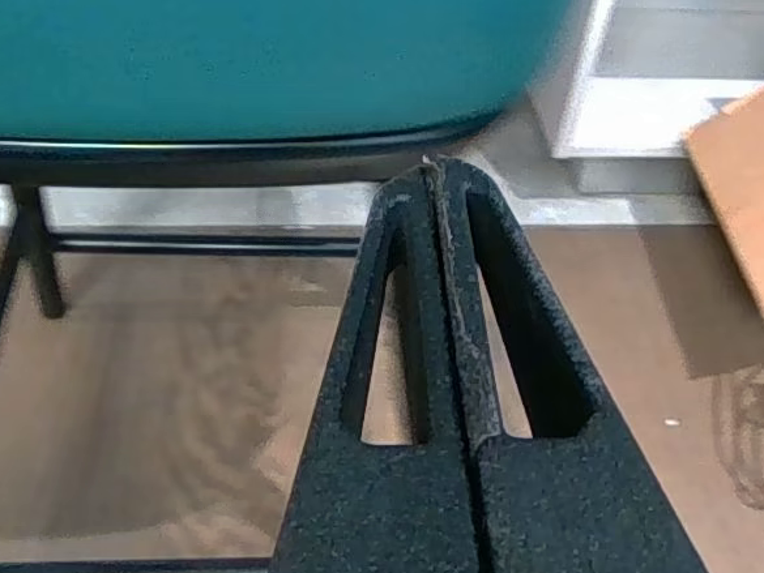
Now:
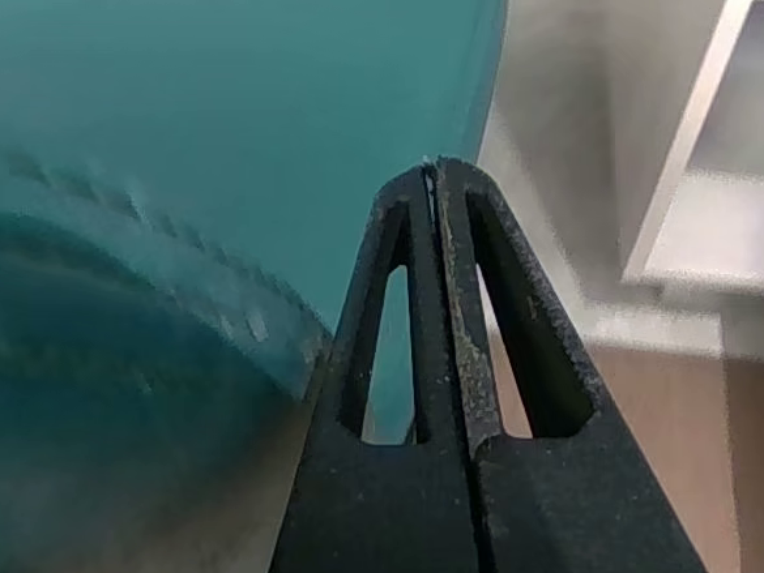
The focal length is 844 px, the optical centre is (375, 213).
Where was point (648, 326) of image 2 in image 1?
[573, 210]
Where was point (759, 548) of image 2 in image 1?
[699, 353]
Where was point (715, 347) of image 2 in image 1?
[629, 221]
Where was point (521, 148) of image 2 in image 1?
hidden
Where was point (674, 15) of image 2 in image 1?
out of view
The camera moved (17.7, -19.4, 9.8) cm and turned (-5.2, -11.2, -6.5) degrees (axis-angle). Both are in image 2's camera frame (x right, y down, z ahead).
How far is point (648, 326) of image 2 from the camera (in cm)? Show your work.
Same point in image 1: (573, 210)
Lens distortion: small
With the camera's turn undone = (573, 210) rotated by (5.2, 11.2, 6.5) degrees = (762, 164)
Shift in y = 164 - 326 = -162 px
Pixels from centre = 164 - 213 = -49 px
Depth = (focal length · move down - pixels from centre · move ahead) / shift = (844 · (-19.4) - (-49) · 9.8) / (-162) = (-16373.6 - (-480.2)) / (-162) = -15893.4 / (-162) = 98.1 cm
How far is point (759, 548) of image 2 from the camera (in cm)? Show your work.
Same point in image 1: (699, 353)
Lens distortion: small
With the camera's turn undone = (699, 353) rotated by (5.2, 11.2, 6.5) degrees = (884, 334)
Shift in y = 334 - 548 = -214 px
Pixels from centre = 334 - 213 = 121 px
Depth = (focal length · move down - pixels from centre · move ahead) / shift = (844 · (-19.4) - 121 · 9.8) / (-214) = (-16373.6 - 1185.8) / (-214) = -17559.4 / (-214) = 82.1 cm
